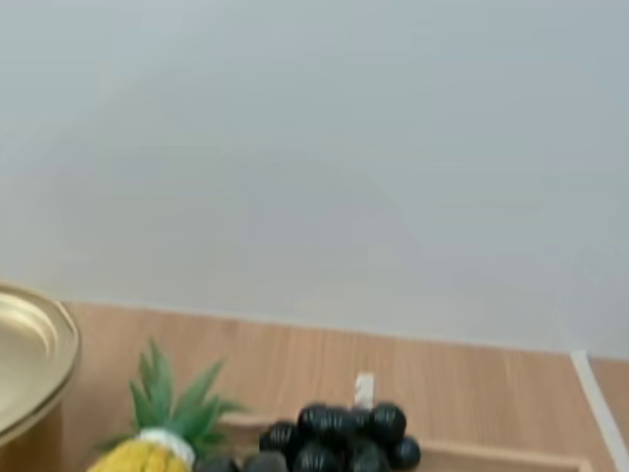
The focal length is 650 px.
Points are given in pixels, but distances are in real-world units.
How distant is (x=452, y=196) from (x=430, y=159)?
0.03m

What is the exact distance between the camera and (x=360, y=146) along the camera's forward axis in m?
0.46

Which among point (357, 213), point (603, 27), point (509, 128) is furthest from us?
point (357, 213)

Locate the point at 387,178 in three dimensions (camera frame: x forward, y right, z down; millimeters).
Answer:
(464, 51, -40)

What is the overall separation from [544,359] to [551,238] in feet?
0.32

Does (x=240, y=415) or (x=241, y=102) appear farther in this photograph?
(x=241, y=102)

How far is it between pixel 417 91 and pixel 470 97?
35mm

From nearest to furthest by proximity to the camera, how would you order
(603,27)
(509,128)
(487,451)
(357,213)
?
(487,451) → (603,27) → (509,128) → (357,213)

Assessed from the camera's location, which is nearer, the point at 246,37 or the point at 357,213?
the point at 246,37

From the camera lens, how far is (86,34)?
0.45 m

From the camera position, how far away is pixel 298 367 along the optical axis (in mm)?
465

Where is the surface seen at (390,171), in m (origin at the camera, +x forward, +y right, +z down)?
(0.461, 0.053, -0.044)

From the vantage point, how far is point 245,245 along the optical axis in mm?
500

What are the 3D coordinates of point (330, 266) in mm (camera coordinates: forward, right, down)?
(498, 12, 24)

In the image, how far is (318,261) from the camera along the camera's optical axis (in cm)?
49.8

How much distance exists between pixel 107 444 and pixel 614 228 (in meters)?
0.36

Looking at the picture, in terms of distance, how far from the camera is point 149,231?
506mm

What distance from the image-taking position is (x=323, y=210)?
48.0cm

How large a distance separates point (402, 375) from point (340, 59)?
0.22m

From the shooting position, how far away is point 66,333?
0.35 metres

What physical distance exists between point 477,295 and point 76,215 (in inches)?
12.37

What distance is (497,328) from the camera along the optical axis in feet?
1.64

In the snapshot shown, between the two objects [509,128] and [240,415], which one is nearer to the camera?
[240,415]
